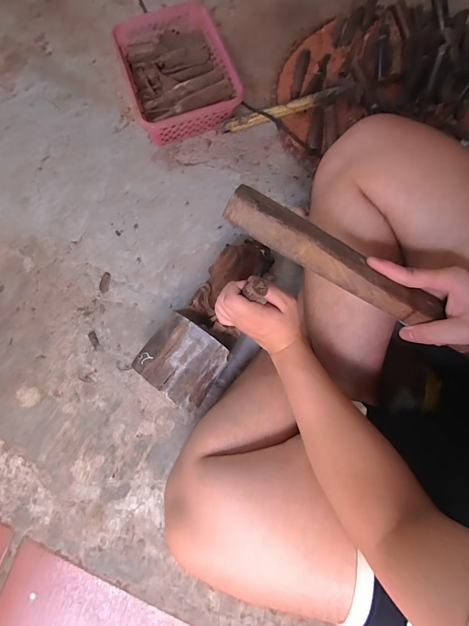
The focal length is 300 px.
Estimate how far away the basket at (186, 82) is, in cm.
69.5
